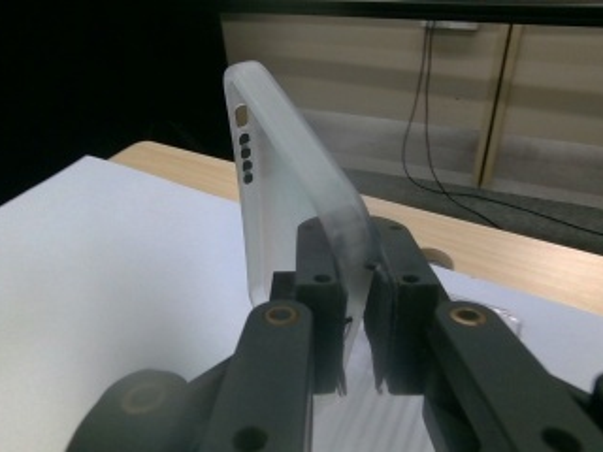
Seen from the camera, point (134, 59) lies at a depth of 44 inches.
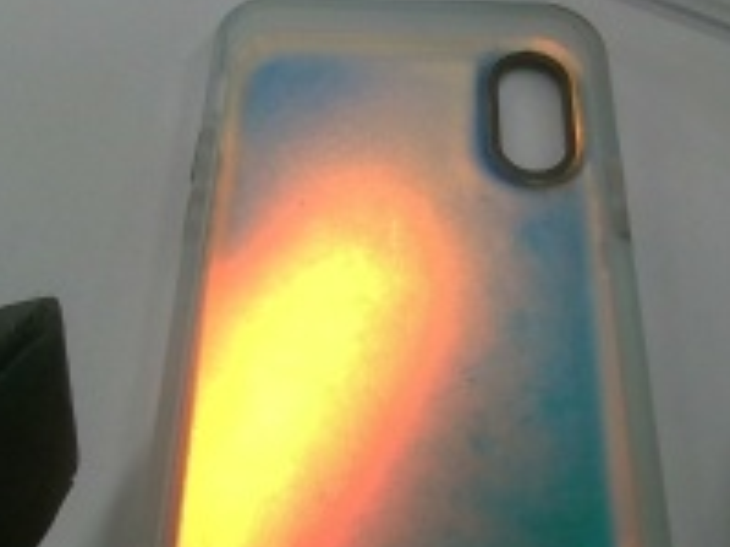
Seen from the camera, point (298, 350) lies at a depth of 5 inches.
